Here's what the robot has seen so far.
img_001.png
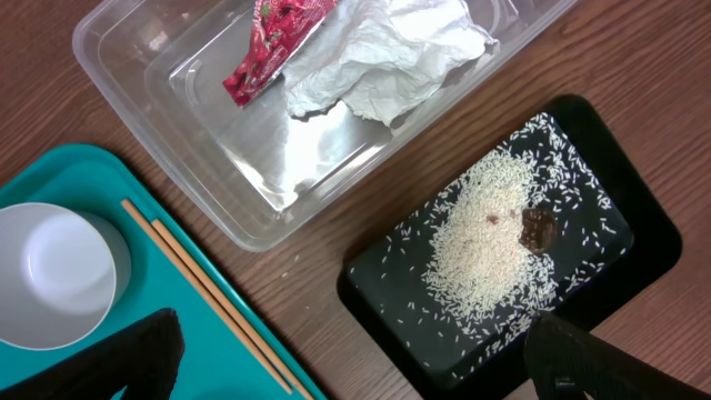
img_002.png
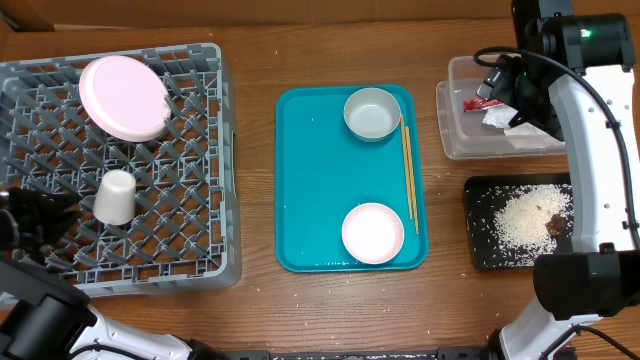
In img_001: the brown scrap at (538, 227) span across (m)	0.031
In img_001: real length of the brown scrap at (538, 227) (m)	0.046
